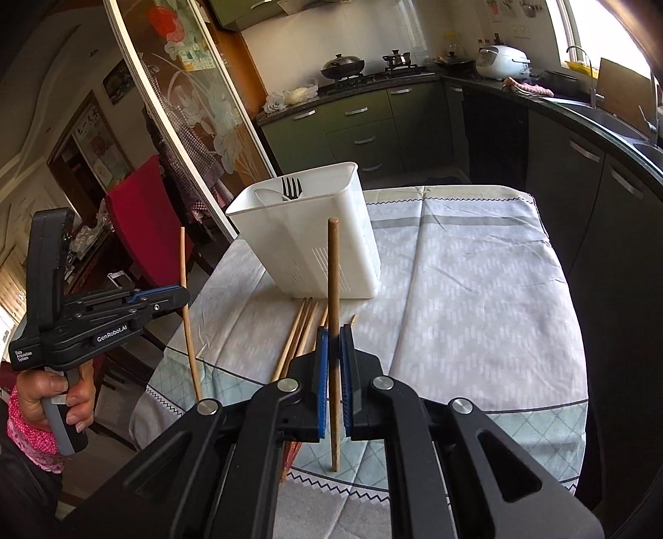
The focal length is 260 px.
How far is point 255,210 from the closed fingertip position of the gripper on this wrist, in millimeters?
165

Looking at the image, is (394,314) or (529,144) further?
(529,144)

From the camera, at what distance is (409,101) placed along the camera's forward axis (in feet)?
4.34

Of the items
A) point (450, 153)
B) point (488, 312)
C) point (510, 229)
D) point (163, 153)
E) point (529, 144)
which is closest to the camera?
point (488, 312)

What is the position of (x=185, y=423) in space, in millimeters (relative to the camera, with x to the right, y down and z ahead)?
(-42, 44, 57)

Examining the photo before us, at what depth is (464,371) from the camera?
0.22 meters

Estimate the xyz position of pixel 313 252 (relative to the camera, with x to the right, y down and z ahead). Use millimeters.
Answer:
(-17, -23, 271)

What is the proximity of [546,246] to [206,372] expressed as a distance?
1.700ft

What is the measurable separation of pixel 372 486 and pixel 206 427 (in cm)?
20.1

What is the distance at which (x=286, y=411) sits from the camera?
7.1 centimetres

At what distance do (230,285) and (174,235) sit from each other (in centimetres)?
94.8

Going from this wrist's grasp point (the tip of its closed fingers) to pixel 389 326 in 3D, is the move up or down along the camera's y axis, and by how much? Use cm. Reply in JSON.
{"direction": "down", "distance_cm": 2.3}

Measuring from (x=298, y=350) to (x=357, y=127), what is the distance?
1.61m

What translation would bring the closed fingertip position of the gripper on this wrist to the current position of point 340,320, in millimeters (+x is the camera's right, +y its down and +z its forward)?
(13, 21, 182)

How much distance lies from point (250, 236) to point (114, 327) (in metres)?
0.18

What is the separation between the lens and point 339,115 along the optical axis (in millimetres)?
1433

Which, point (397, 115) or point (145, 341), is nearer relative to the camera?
point (397, 115)

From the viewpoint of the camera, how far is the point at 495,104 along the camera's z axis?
0.76m

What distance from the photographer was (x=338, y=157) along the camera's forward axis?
166.8 centimetres

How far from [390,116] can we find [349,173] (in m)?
1.55

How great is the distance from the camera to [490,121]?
0.87 metres

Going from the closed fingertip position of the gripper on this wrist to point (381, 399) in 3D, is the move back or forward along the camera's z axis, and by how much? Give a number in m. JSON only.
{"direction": "back", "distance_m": 0.056}

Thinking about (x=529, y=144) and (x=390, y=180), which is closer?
(x=529, y=144)

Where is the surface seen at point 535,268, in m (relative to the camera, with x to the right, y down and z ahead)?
(0.270, -0.008, 0.255)

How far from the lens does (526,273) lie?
0.844 ft

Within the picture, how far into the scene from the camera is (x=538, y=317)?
21.5 centimetres

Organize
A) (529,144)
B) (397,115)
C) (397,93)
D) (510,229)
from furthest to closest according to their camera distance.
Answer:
(397,115) → (397,93) → (529,144) → (510,229)
